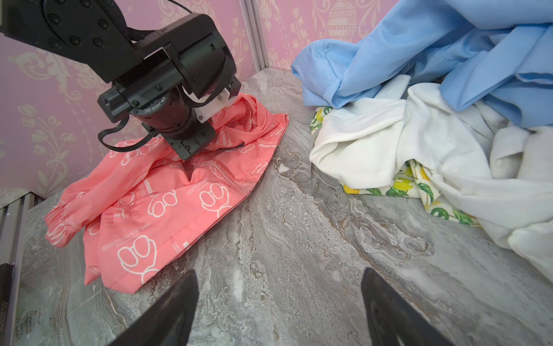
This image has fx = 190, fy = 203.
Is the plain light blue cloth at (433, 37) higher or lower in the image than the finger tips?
higher
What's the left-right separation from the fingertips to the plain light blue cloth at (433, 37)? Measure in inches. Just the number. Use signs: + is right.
8.5
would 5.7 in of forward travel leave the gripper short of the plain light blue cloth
yes
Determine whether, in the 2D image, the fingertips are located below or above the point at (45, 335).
above
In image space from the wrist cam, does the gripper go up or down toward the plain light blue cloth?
up
